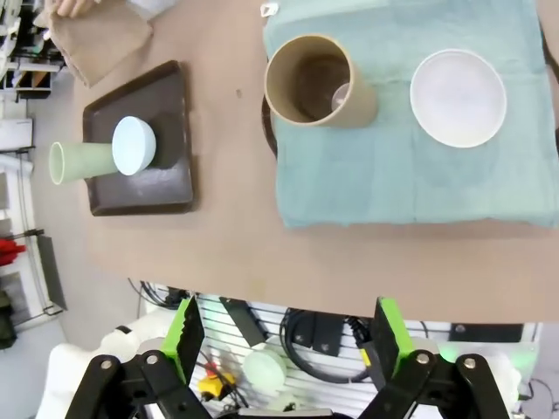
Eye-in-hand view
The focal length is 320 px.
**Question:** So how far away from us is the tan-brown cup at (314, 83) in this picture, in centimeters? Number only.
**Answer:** 36.1

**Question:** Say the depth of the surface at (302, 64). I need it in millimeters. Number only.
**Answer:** 309

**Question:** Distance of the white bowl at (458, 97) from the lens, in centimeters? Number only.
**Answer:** 33.1

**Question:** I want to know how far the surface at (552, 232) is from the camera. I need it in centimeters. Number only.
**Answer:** 30.6

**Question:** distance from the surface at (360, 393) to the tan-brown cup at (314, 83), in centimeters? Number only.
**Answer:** 65.6

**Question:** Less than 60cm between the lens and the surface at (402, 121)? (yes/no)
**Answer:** Yes

